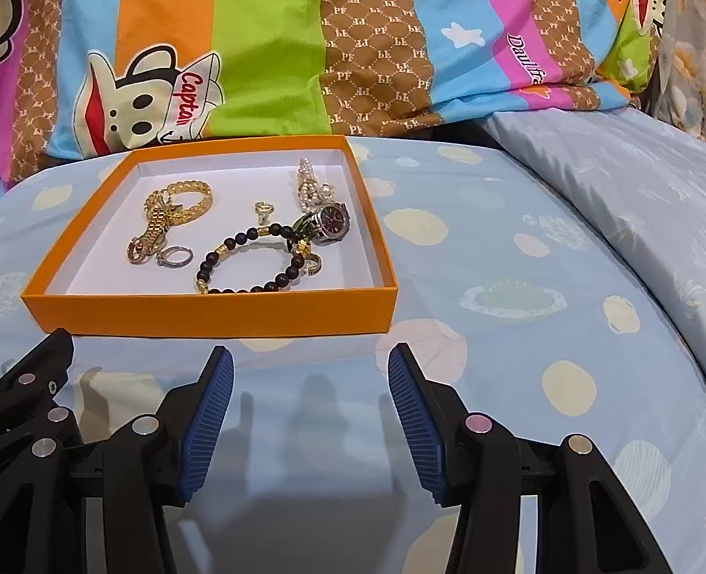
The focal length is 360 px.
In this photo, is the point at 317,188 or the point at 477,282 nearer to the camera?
the point at 477,282

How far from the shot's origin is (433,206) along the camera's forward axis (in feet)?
0.932

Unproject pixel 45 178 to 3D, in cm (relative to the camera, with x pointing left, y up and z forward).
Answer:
(37.2, 12.9, 30.9)

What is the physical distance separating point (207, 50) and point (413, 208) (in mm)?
334

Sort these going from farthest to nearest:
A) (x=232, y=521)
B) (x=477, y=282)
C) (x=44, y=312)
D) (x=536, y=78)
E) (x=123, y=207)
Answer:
(x=536, y=78), (x=123, y=207), (x=477, y=282), (x=44, y=312), (x=232, y=521)

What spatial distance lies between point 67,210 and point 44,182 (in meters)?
0.123

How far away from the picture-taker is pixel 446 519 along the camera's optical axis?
11.7 cm

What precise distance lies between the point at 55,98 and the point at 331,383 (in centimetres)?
55.0

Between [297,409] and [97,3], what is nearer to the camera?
[297,409]

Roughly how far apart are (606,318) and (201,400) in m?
0.240

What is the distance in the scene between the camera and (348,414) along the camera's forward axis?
0.151 m

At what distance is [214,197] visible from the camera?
10.89 inches

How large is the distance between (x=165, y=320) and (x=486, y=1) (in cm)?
61.5

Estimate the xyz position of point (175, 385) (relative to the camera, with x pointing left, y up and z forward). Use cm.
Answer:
(8.2, -4.8, 15.1)

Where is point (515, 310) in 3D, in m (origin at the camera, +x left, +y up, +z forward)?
(-0.098, -0.015, 0.202)

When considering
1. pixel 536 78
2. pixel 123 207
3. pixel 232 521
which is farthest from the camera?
pixel 536 78

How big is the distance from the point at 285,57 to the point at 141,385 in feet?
1.352

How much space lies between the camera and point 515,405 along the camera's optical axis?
15.6 cm

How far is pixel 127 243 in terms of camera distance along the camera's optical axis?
8.89 inches

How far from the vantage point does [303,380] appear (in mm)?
162

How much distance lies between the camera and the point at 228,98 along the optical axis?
398 millimetres

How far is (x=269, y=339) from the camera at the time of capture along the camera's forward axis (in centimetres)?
17.7

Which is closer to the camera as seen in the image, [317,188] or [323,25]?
[317,188]
